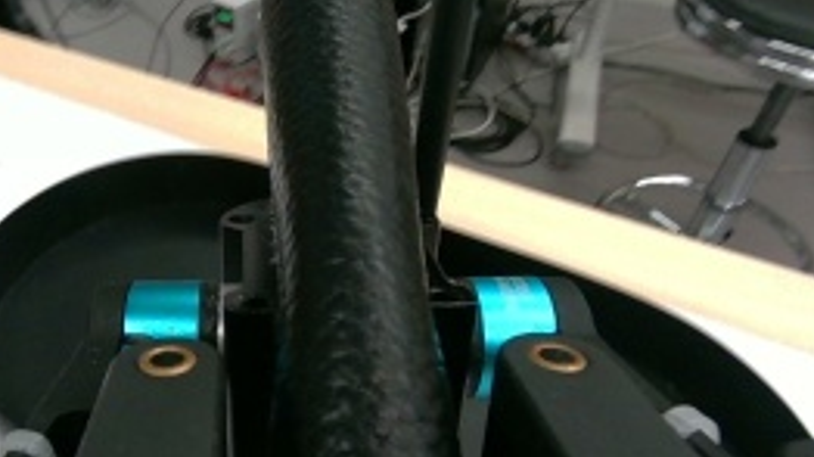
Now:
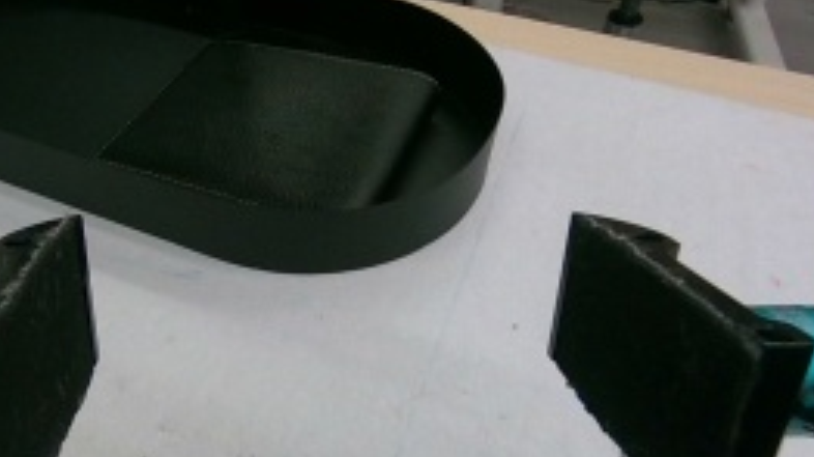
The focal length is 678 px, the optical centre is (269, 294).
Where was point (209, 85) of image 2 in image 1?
hidden
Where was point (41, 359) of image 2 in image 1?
on the gripper
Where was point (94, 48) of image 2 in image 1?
hidden
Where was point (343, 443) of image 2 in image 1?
out of view
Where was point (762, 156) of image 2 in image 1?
out of view
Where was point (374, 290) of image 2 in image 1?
out of view
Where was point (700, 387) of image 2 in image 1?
on the gripper
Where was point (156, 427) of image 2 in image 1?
out of view
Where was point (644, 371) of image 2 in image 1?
on the gripper
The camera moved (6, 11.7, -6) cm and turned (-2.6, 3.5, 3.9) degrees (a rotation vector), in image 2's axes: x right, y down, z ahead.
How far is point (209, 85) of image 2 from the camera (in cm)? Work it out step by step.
In image 1: hidden, so can't triangulate
Depth ≈ 29.3 cm
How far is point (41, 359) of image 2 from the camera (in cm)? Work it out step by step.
In image 1: it moves with the camera, so can't triangulate
Depth ≈ 9.2 cm
